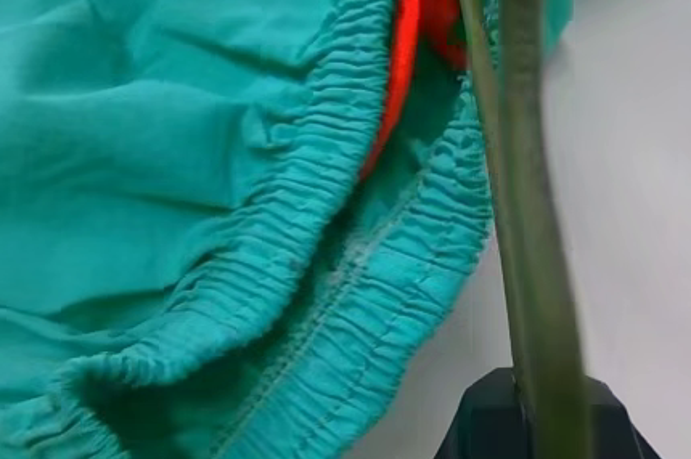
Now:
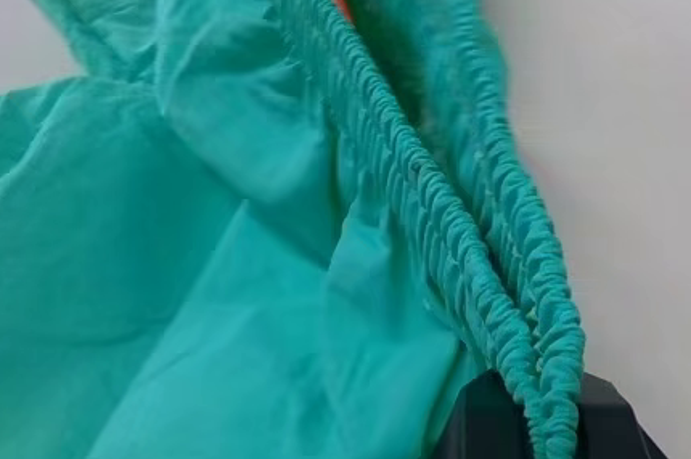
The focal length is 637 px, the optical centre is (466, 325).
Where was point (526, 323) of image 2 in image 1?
moved
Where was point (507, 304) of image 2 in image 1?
moved
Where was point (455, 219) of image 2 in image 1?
moved
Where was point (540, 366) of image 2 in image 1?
moved
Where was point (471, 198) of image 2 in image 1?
moved
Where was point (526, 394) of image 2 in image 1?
moved
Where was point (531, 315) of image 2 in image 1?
moved
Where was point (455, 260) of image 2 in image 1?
moved
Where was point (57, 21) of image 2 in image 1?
out of view
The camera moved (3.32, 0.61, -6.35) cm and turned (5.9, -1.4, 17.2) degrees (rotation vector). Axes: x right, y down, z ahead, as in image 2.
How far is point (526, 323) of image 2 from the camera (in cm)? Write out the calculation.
Match in image 1: it moved, so can't triangulate
Depth ~ 8.4 cm
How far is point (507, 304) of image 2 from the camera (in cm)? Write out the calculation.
Match in image 1: it moved, so can't triangulate
Depth ~ 8.6 cm
